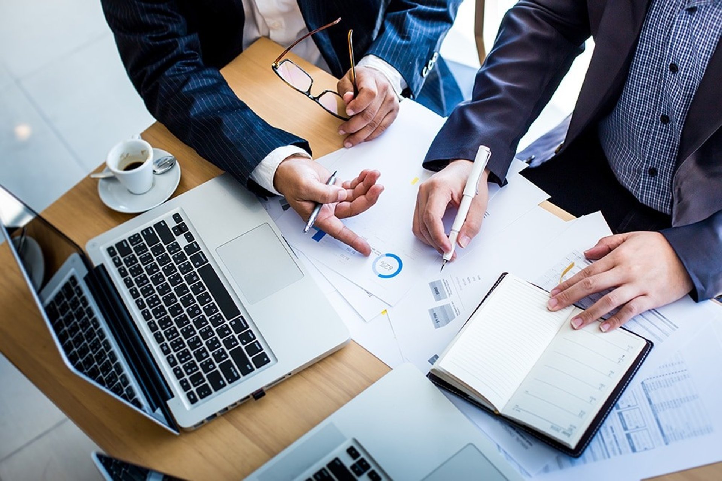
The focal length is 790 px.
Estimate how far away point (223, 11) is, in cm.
129.3
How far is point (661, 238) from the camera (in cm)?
106.8
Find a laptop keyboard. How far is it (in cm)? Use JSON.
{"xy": [187, 307], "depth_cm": 104.0}
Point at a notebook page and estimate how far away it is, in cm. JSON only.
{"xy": [573, 380], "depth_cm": 96.2}
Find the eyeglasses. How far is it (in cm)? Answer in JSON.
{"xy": [307, 80], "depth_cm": 124.5}
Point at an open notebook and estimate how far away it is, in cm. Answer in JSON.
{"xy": [539, 364], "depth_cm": 98.0}
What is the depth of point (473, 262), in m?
1.08
